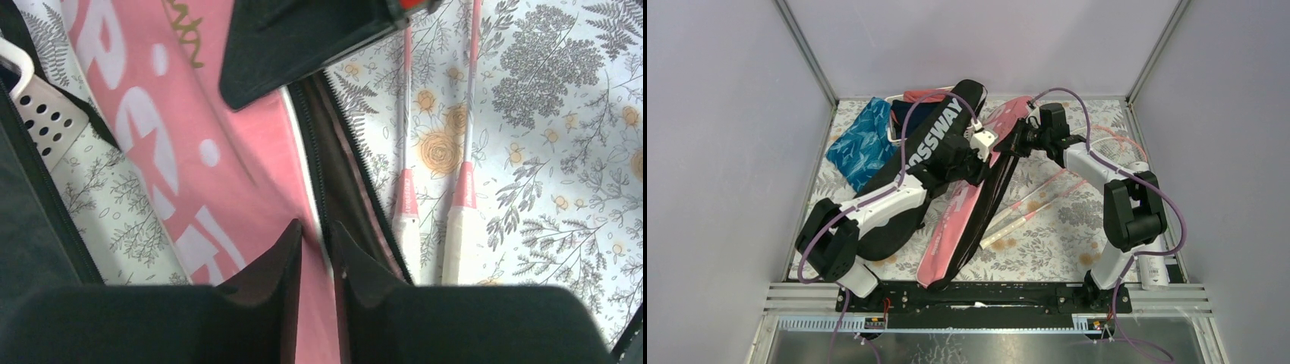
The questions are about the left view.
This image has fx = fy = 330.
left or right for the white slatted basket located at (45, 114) Left.
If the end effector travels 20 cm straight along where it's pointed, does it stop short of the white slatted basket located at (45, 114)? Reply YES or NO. NO.
